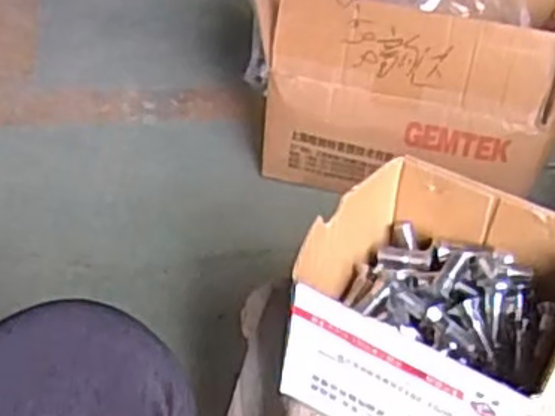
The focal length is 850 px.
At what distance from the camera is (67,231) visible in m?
1.092

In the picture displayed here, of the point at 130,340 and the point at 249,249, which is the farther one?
the point at 249,249

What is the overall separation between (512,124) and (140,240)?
0.484m

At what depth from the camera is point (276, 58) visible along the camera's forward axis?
107.7cm

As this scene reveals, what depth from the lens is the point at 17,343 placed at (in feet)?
1.267

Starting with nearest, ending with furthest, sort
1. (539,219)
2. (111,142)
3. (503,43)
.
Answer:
(539,219), (503,43), (111,142)

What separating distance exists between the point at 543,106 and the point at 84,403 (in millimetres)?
797

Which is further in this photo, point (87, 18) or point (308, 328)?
point (87, 18)

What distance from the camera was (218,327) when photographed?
0.967 meters

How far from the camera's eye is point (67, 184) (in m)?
1.177

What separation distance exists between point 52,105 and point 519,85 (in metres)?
0.702

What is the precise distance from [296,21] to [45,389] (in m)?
0.755

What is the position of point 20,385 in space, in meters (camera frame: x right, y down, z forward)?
(-0.111, 0.077, 0.368)

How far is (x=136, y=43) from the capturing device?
1.516m

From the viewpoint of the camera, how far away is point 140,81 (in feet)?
4.744

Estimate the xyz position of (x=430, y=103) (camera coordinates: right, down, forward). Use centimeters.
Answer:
(18.8, -12.8, 105.0)

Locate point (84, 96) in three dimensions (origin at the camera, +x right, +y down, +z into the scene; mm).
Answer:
(-304, -176, 1352)

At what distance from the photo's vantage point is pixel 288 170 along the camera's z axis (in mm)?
1150

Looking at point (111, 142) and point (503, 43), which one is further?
point (111, 142)

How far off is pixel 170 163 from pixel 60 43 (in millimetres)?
441

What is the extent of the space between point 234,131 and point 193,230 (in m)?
0.224

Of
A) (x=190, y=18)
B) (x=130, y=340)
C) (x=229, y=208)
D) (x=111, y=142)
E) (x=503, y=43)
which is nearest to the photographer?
(x=130, y=340)

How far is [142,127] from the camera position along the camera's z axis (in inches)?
51.17
